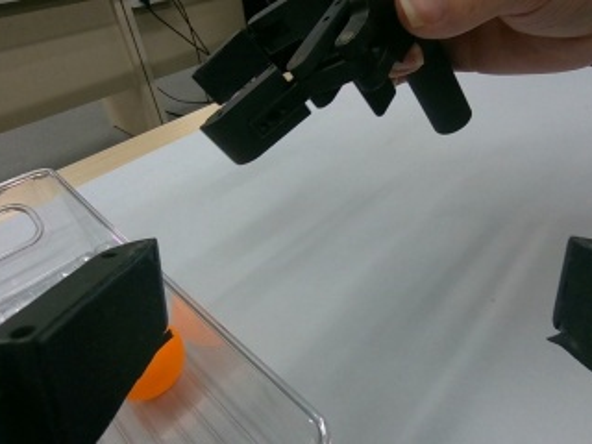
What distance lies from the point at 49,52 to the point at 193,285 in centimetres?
127.1

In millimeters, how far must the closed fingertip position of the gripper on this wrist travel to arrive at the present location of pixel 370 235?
191

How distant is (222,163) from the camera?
0.402 m

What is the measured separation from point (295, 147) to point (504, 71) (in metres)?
0.243

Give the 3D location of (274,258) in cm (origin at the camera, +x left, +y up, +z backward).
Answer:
(1.5, -2.6, -29.0)

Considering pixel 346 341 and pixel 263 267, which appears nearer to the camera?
pixel 346 341

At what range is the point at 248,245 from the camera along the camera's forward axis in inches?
11.95

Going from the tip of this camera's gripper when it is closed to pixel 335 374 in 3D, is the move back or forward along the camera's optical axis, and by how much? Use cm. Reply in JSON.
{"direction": "forward", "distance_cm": 10.2}

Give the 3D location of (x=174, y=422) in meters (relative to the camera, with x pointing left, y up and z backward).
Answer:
(0.060, -0.100, -0.204)

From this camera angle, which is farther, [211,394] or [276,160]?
[276,160]

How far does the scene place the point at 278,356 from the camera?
8.95 inches

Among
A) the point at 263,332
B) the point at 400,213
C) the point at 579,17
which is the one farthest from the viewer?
the point at 400,213

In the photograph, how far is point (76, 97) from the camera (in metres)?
1.318

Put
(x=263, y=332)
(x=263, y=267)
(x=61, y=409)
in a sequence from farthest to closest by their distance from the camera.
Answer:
(x=263, y=267)
(x=263, y=332)
(x=61, y=409)

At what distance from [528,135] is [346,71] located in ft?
1.120

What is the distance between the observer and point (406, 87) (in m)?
0.520

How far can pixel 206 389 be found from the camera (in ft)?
0.708

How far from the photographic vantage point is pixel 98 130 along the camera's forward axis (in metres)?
1.689

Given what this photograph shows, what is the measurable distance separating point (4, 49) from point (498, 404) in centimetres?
143.9

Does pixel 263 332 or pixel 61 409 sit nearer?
pixel 61 409

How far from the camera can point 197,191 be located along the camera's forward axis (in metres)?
0.366

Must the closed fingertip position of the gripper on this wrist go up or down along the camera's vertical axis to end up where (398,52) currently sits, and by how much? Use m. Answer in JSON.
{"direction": "up", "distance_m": 0.074}

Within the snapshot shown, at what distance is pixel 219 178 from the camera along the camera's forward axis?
38.2cm

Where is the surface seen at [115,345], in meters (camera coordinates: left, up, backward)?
(0.033, -0.023, -0.076)

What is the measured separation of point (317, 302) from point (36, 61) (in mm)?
1327

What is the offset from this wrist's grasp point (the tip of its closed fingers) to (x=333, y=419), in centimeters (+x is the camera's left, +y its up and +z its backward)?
(0.0, -9.0, -8.4)

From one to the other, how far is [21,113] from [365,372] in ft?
4.596
